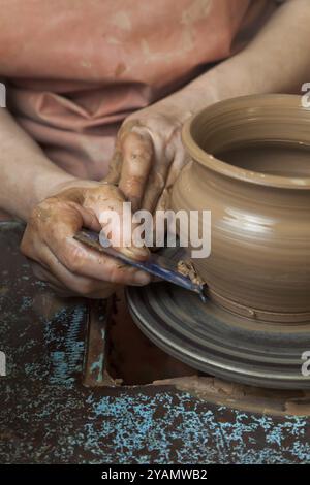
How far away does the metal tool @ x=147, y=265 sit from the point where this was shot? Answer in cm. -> 94.0
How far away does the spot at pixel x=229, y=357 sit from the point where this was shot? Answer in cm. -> 89.6
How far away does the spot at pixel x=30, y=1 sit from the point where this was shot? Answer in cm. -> 109.7
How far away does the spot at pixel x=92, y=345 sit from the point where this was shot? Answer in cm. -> 95.5
